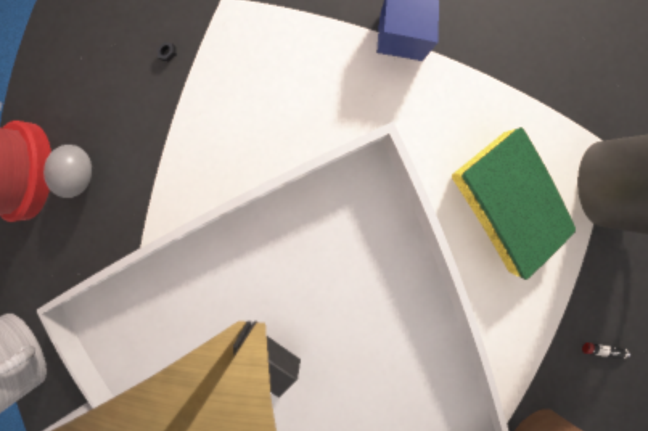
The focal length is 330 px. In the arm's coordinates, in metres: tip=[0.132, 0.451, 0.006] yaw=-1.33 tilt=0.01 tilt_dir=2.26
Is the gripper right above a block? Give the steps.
Block: pixel (282, 367)
Where the gripper would land: (284, 275)
Gap right in the image ≈ 0.001 m
Gap up in the image ≈ -0.055 m
Image right, in the arm's axes = (cos(yaw), sin(yaw)) = (cos(-1.33), sin(-1.33)) = (0.238, -0.971)
Image up, in the arm's axes = (-sin(yaw), cos(yaw)) = (0.971, 0.238)
Move = gap right · image right + gap up · image up = 0.001 · (0.238, -0.971) + (-0.055) · (0.971, 0.238) = (-0.053, -0.014) m
Goal = tip + move = (0.132, 0.451) + (-0.053, -0.014) = (0.079, 0.437) m
Length of the move = √((-0.053)² + (-0.014)²) = 0.055 m
Lined up (within 0.02 m)? 0.055 ≥ 0.02, so no
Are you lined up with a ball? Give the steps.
Ball: pixel (68, 171)
Where the gripper would land: (284, 275)
Gap right in the image ≈ -0.152 m
Gap up in the image ≈ 0.068 m
Image right, in the arm's axes = (cos(yaw), sin(yaw)) = (cos(-1.33), sin(-1.33)) = (0.238, -0.971)
Image up, in the arm's axes = (-sin(yaw), cos(yaw)) = (0.971, 0.238)
Move = gap right · image right + gap up · image up = -0.152 · (0.238, -0.971) + 0.068 · (0.971, 0.238) = (0.030, 0.164) m
Goal = tip + move = (0.132, 0.451) + (0.030, 0.164) = (0.162, 0.615) m
Length of the move = √(0.030² + 0.164²) = 0.167 m
Lined up (within 0.02 m)? 0.167 ≥ 0.02, so no
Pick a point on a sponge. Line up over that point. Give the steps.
Sponge: pixel (516, 201)
Where the gripper would land: (284, 275)
Gap right in the image ≈ 0.148 m
Gap up in the image ≈ 0.052 m
Image right, in the arm's axes = (cos(yaw), sin(yaw)) = (cos(-1.33), sin(-1.33)) = (0.238, -0.971)
Image up, in the arm's axes = (-sin(yaw), cos(yaw)) = (0.971, 0.238)
Move = gap right · image right + gap up · image up = 0.148 · (0.238, -0.971) + 0.052 · (0.971, 0.238) = (0.086, -0.131) m
Goal = tip + move = (0.132, 0.451) + (0.086, -0.131) = (0.218, 0.320) m
Length of the move = √(0.086² + (-0.131)²) = 0.157 m
Lined up to begin with (within 0.02 m)? 0.157 ≥ 0.02, so no
